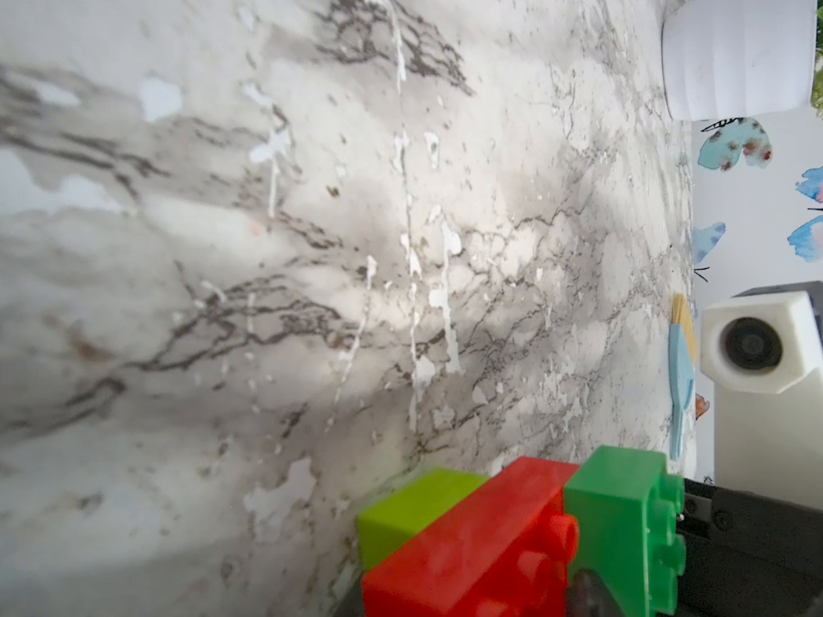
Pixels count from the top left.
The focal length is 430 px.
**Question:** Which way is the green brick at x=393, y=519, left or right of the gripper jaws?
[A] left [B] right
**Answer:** [A]

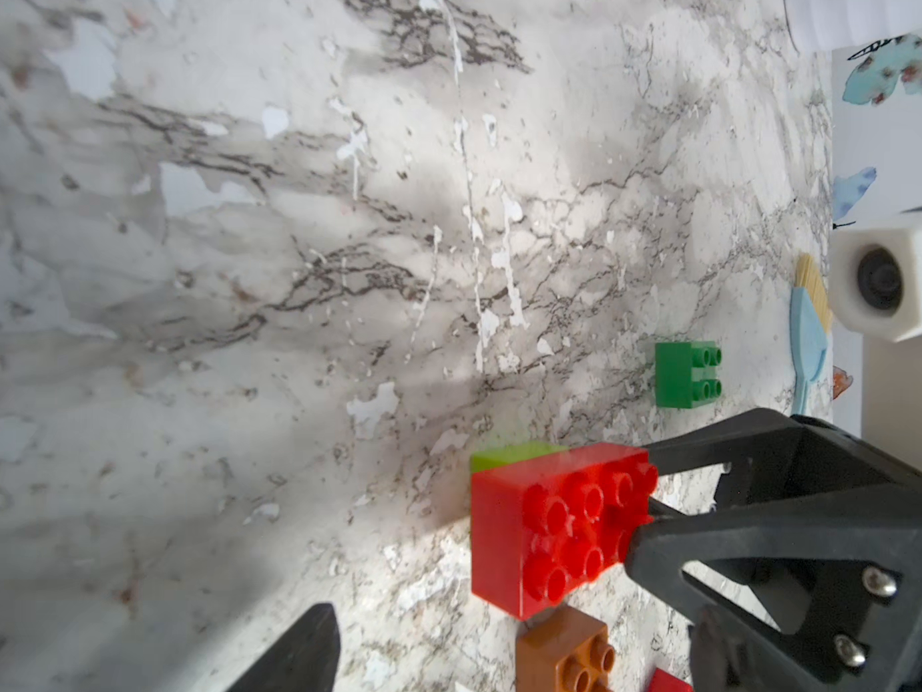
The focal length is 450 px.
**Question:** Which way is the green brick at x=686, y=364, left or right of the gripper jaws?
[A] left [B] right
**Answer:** [B]

